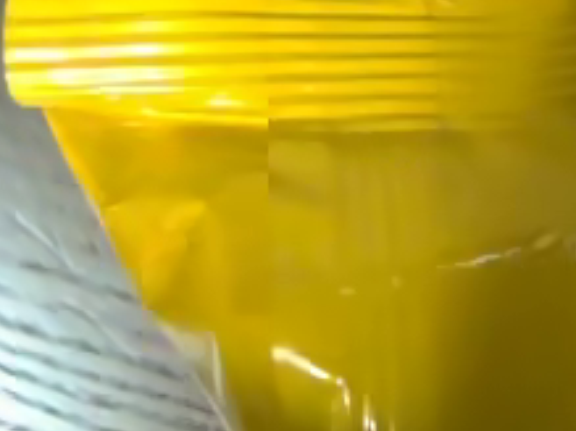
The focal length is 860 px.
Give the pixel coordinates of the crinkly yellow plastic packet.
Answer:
(437, 298)

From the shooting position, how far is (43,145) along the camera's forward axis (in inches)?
6.02

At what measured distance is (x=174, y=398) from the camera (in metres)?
0.16

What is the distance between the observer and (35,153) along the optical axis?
153 mm

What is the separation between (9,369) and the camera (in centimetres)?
16.0
